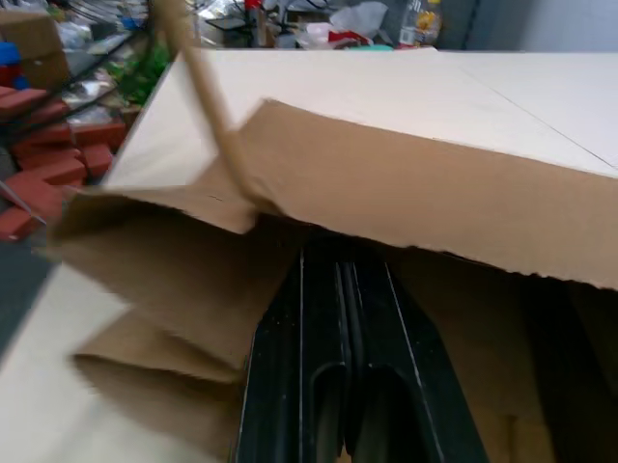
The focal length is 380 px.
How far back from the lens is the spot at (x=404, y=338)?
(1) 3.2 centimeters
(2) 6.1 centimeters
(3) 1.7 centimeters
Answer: 2
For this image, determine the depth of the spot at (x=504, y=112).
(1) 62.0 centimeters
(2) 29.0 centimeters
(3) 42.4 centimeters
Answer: 3
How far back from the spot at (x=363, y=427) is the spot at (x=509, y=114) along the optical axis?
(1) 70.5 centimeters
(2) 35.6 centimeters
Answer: 2
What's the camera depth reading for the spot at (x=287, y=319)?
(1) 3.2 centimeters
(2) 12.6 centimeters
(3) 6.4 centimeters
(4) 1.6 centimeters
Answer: 3
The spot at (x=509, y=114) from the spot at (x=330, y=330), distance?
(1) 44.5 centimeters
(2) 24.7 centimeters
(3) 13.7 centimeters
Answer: 1
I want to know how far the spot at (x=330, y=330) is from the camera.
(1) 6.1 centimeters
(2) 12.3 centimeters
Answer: 1
